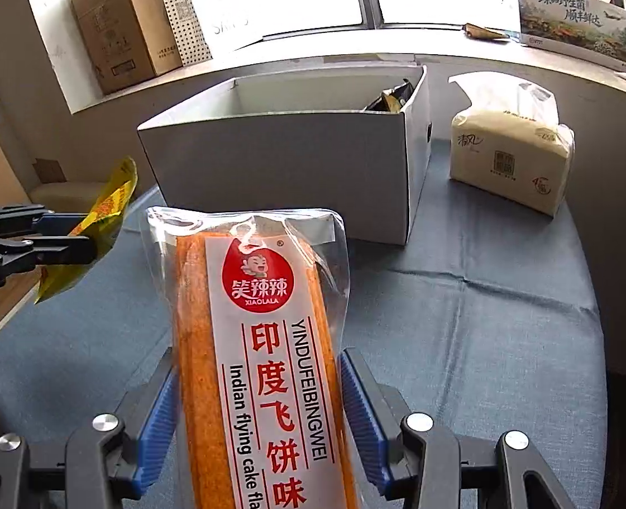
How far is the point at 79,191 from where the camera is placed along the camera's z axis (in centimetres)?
89.1

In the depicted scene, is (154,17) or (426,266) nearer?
(426,266)

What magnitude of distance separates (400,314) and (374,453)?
17.7 centimetres

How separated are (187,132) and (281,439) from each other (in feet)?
0.985

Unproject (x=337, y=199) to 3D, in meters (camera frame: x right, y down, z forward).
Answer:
(0.021, -0.047, 0.297)

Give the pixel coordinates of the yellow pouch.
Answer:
(104, 217)

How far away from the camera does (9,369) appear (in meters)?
0.234

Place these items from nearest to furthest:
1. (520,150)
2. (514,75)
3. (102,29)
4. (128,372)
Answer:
(128,372) → (520,150) → (514,75) → (102,29)

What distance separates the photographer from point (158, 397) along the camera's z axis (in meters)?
0.083

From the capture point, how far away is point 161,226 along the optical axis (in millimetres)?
125

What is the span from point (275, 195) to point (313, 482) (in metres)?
0.266

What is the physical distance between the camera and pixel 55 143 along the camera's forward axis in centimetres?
88.5

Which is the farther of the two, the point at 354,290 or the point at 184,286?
the point at 354,290

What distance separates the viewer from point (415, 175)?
302 millimetres

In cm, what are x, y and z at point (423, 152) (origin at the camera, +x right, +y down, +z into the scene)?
(12.1, -10.9, 34.7)

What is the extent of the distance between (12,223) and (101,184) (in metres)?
0.833

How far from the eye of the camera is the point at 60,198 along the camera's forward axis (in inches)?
36.21

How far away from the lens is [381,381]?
205 millimetres

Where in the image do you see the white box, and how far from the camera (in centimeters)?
[288,161], 28.9 centimeters

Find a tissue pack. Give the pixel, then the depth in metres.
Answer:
(512,161), 0.305 metres

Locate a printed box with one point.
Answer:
(573, 22)
